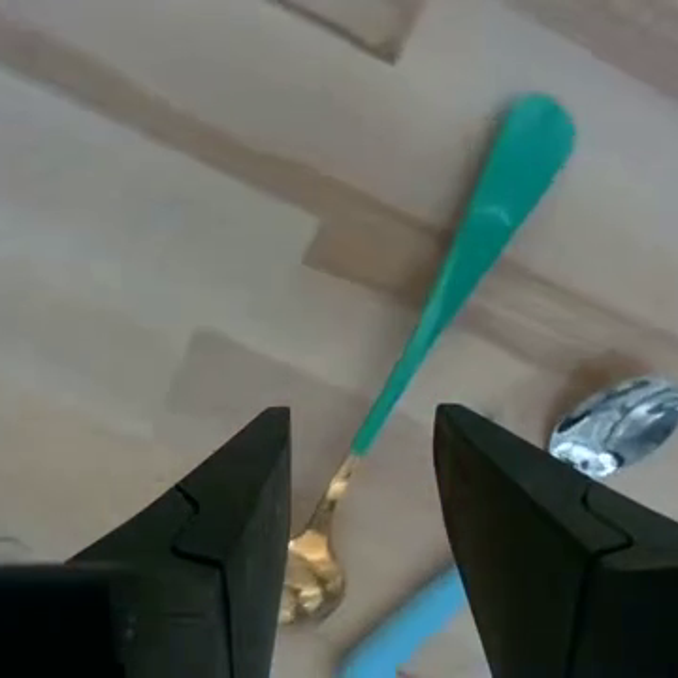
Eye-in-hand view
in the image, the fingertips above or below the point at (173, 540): above
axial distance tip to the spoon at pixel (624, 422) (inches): 3.0
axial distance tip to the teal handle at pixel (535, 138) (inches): 3.2
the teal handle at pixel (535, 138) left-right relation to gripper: right
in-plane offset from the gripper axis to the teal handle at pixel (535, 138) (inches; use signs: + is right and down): [1.9, -1.9]
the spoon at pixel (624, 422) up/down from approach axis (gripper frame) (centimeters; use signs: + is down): 3.7
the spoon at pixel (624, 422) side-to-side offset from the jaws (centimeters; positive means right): 8.6
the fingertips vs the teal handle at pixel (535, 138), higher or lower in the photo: lower
